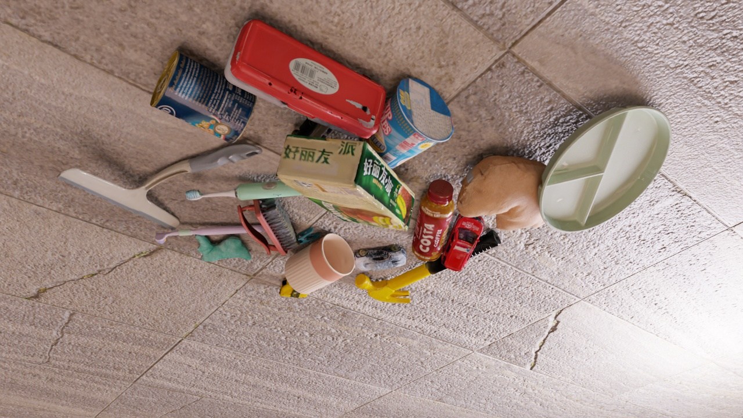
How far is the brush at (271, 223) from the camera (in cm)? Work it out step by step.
Edges: (260, 199), (282, 255)
Real span parallel to the image plane: about 10.2 cm
Apparent span = sqrt((282 - 260)^2 + (255 - 199)^2) = 60 px
Focal length: about 530 px
Distance = focal length * real span / apparent span = 530 * 10.2 / 60 = 90.1 cm
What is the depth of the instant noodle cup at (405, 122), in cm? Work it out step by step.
Edges: (377, 153), (440, 96)
Real span parallel to the image plane: about 11.7 cm
Apparent span = sqrt((440 - 377)^2 + (153 - 96)^2) = 85 px
Distance = focal length * real span / apparent span = 530 * 11.7 / 85 = 73.0 cm
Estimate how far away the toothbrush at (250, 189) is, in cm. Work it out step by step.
Edges: (186, 197), (291, 188)
Real span parallel to the image plane: about 16.6 cm
Apparent span = sqrt((291 - 186)^2 + (197 - 188)^2) = 105 px
Distance = focal length * real span / apparent span = 530 * 16.6 / 105 = 83.8 cm
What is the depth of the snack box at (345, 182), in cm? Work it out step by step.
Edges: (277, 167), (414, 195)
Real span parallel to the image plane: about 19.7 cm
Apparent span = sqrt((414 - 277)^2 + (195 - 167)^2) = 140 px
Distance = focal length * real span / apparent span = 530 * 19.7 / 140 = 74.6 cm
